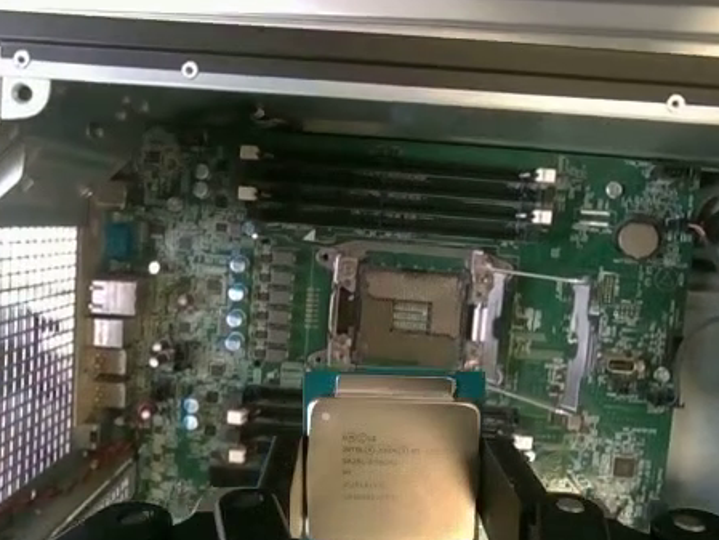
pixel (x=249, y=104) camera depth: 30cm
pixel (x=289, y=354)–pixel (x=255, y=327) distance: 2cm
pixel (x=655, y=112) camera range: 18cm
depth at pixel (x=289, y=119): 32cm
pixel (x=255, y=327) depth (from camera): 34cm
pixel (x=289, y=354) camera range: 34cm
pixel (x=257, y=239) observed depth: 34cm
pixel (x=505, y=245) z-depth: 34cm
